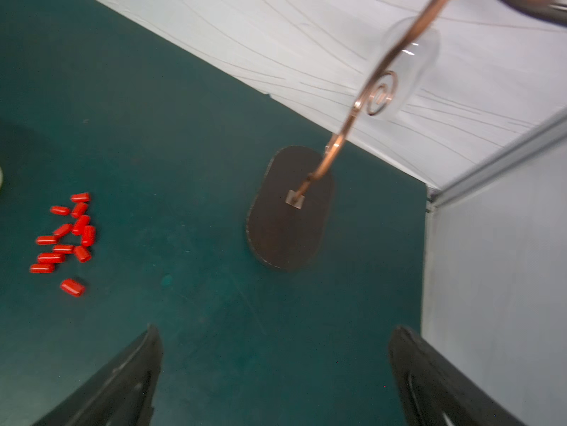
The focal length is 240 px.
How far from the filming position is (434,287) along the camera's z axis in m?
0.500

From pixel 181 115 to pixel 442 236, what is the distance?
58.4 centimetres

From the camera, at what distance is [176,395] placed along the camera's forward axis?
27.5 centimetres

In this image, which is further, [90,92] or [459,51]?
[90,92]

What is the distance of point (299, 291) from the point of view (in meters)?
0.371

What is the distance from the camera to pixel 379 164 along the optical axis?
54.4 cm

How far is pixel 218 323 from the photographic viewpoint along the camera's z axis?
31.8 centimetres

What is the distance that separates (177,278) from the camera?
0.325 metres

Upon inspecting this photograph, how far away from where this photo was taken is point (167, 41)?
1.665 ft

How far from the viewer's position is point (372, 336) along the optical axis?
0.379 m

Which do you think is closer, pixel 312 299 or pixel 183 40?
pixel 312 299

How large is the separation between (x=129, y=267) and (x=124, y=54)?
408 millimetres

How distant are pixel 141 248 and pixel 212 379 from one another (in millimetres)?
185

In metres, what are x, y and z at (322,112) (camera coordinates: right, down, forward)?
(0.084, -0.206, 0.525)

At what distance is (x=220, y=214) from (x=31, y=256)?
24.0 cm

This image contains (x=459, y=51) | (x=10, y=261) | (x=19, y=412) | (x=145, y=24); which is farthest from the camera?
(x=145, y=24)

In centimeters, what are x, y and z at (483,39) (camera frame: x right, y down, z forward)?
(28.6, -23.3, 35.4)

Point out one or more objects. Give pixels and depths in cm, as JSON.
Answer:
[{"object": "soft sheen", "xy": [63, 249], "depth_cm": 29.3}]
